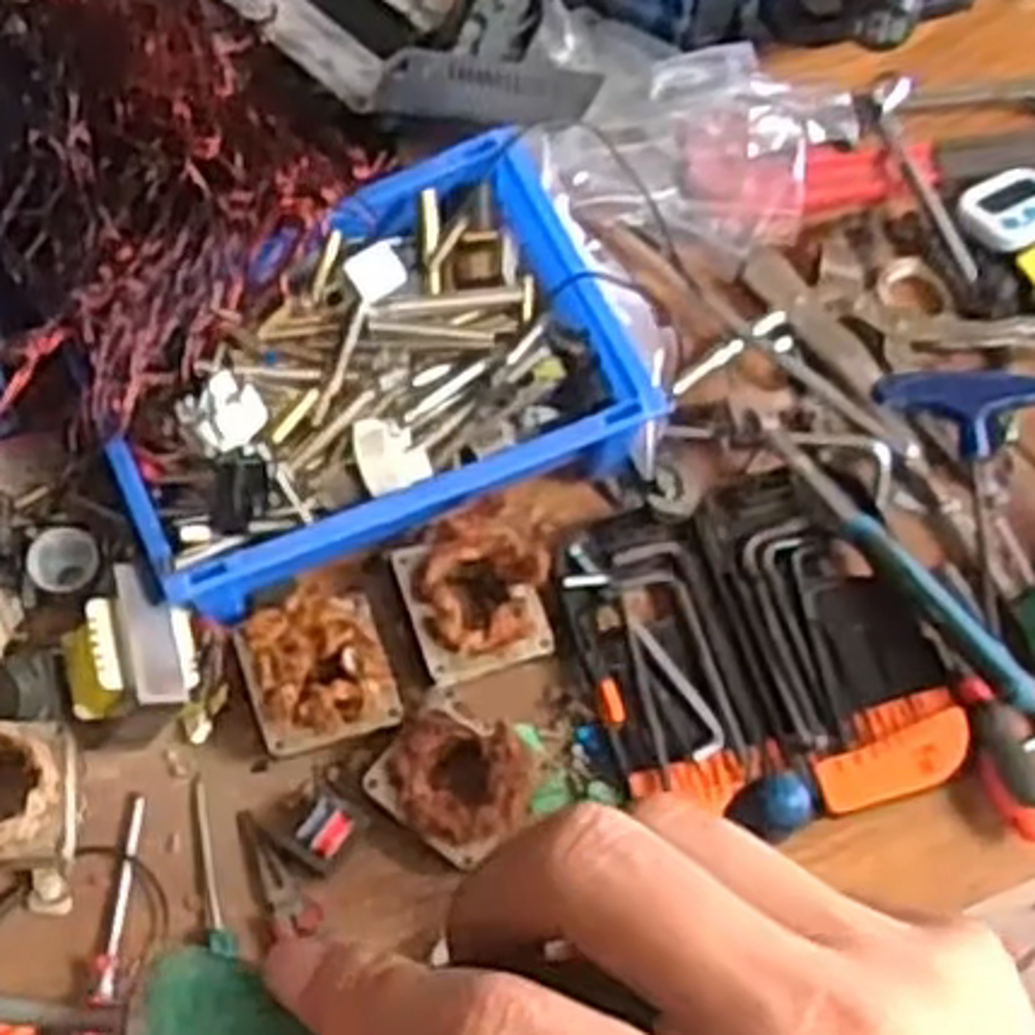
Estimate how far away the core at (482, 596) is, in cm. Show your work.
Opposite edges: (456, 515), (507, 669)
Actual size ≈ 9.7 cm
Size in the image = √((507 - 456)² + (669 - 515)²) = 162 px
Focal length ≈ 1510 px
Depth = focal length × actual size / size in the image = 1510 × 9.7 / 162 = 90.4 cm
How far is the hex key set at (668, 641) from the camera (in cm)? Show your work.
Opposite edges: (605, 521), (724, 808)
Actual size ≈ 18.5 cm
Size in the image = √((724 - 605)² + (808 - 521)²) = 311 px
Depth = focal length × actual size / size in the image = 1510 × 18.5 / 311 = 89.8 cm
